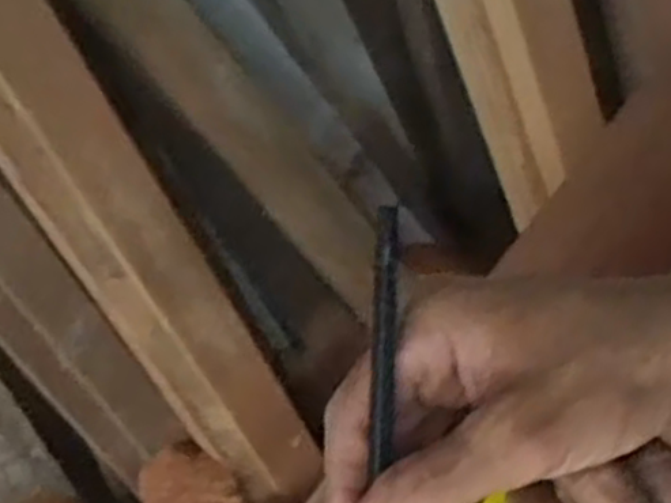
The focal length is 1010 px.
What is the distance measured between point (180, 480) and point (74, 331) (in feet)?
0.924

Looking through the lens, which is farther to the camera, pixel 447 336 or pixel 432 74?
pixel 432 74

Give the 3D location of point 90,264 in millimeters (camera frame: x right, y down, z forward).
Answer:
(-259, 12, 1118)

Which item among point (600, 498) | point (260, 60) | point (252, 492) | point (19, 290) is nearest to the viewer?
point (600, 498)

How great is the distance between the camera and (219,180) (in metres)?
1.301

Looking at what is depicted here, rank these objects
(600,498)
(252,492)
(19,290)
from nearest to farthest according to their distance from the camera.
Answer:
(600,498) → (19,290) → (252,492)

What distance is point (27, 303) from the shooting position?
1112 mm

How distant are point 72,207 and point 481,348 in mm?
814

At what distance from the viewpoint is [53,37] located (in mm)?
991

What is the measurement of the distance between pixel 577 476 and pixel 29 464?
111.0 centimetres

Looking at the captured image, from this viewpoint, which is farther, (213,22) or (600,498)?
(213,22)

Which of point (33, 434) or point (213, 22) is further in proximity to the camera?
point (33, 434)

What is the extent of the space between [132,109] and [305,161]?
21.4cm

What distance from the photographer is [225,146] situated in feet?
4.059

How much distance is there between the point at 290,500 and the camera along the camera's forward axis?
54.98 inches

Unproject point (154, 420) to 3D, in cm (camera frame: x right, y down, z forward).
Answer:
(-21.4, 20.2, 126.1)

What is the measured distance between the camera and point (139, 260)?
3.729ft

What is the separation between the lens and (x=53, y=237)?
1.092 meters

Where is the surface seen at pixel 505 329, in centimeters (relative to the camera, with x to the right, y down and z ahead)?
(5.6, 2.6, 33.0)

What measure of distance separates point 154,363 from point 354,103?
0.489 m

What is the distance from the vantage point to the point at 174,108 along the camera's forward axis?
3.907ft

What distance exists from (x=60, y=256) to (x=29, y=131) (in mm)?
153

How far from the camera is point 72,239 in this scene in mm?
1099
